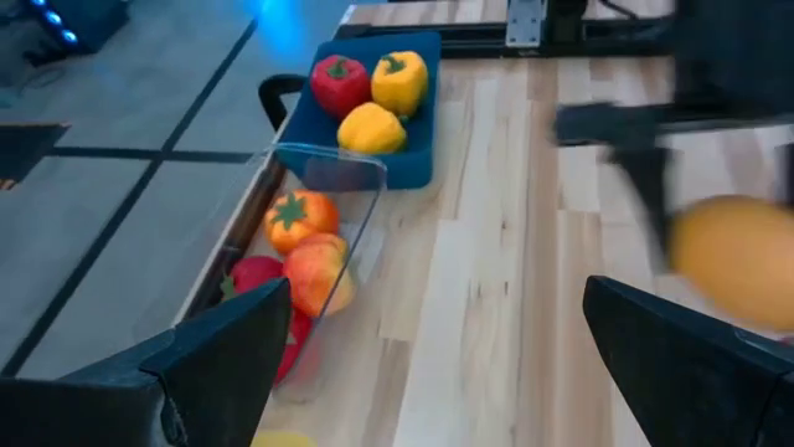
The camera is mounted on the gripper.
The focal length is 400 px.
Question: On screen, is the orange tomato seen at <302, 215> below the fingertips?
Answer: no

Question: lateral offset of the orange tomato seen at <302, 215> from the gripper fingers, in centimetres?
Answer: 11.4 centimeters left

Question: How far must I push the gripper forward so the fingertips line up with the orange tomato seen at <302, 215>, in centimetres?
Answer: roughly 29.9 centimeters

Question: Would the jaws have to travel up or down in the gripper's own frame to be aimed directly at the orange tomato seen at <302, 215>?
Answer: down

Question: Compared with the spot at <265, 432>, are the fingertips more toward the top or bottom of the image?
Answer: top

